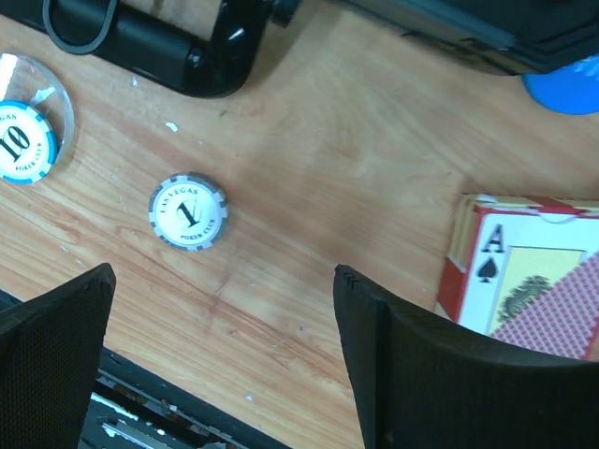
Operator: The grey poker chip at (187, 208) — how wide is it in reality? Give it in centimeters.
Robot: Probably around 3.9 cm.
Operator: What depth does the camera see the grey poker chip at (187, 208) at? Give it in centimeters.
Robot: Roughly 19.6 cm.
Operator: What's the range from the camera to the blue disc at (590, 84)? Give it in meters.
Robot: Somewhere near 0.164 m.
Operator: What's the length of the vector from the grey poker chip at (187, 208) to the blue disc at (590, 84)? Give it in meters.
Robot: approx 0.180 m
